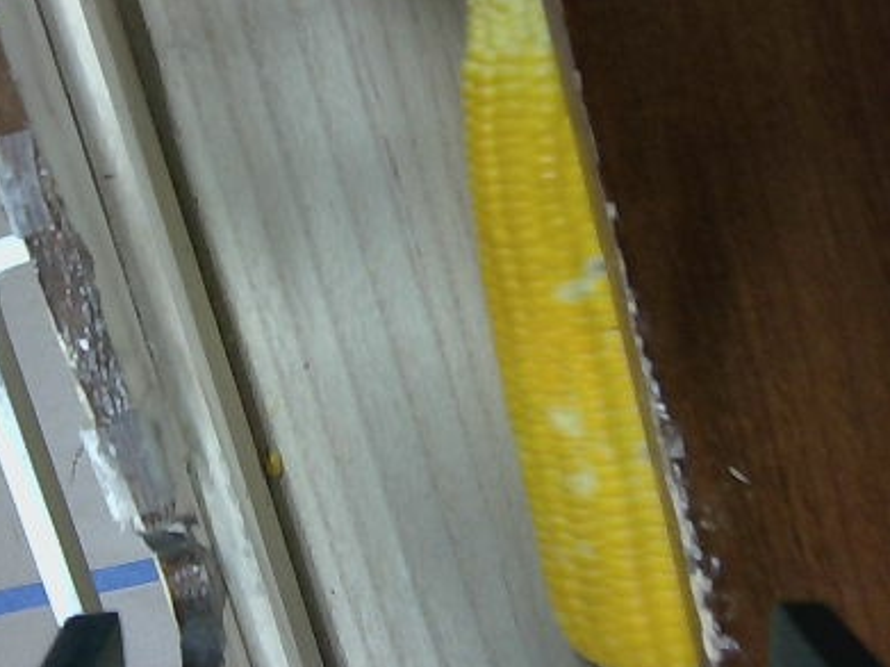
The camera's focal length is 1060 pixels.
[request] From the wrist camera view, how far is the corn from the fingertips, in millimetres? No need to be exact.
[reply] Approx. 91 millimeters.
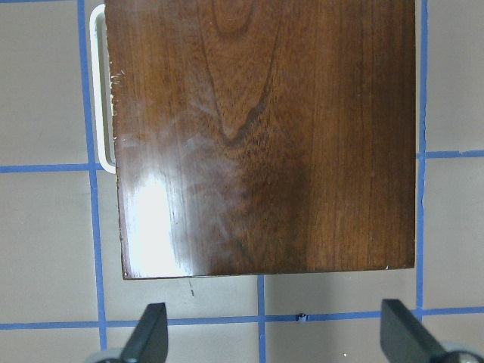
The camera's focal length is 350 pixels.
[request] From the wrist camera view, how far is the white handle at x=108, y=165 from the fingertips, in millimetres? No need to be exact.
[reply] Approx. 279 millimeters.
